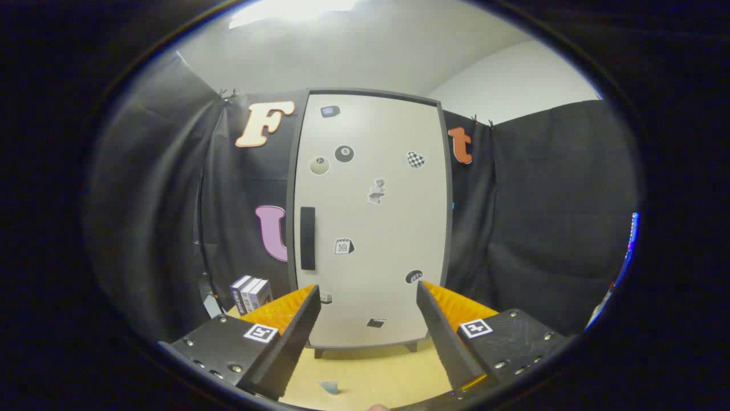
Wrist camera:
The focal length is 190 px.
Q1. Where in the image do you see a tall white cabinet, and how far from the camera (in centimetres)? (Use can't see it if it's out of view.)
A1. (x=370, y=217), 41.3 centimetres

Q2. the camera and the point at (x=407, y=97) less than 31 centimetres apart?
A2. no

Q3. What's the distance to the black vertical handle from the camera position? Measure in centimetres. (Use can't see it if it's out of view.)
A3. 38.3 centimetres

